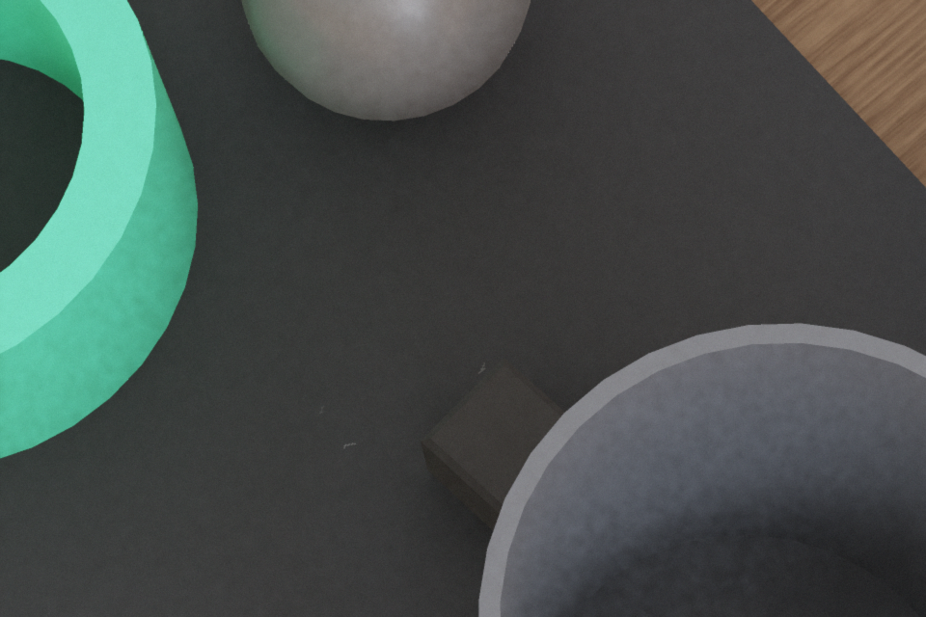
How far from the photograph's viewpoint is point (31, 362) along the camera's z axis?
43.6 cm

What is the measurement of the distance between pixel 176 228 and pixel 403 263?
4.6cm

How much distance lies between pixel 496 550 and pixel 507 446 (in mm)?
100

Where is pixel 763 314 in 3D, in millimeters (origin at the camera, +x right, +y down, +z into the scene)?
(58, 1, 472)

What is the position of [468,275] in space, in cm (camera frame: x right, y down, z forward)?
(0.1, -0.7, 47.8)

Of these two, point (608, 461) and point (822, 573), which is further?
point (822, 573)

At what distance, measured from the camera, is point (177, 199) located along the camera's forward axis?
46.4 centimetres

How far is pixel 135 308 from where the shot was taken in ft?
1.498

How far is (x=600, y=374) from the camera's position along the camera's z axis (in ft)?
1.540

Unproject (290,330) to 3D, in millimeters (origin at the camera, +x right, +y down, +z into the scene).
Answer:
(-34, 4, 476)

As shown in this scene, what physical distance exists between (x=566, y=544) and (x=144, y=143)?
0.109m

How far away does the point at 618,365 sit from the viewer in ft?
1.541

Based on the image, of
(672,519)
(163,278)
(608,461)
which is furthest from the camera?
(163,278)

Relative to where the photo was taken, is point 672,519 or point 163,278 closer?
point 672,519

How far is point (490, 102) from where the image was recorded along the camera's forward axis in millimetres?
490

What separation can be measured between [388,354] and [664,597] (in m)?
0.072

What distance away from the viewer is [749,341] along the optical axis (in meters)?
0.351

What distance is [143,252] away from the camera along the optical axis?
1.468 feet

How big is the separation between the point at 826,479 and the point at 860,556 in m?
0.038

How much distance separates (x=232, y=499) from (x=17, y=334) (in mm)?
60

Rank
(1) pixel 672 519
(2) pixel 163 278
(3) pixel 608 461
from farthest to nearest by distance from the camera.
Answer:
(2) pixel 163 278 → (1) pixel 672 519 → (3) pixel 608 461

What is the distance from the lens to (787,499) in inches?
16.82
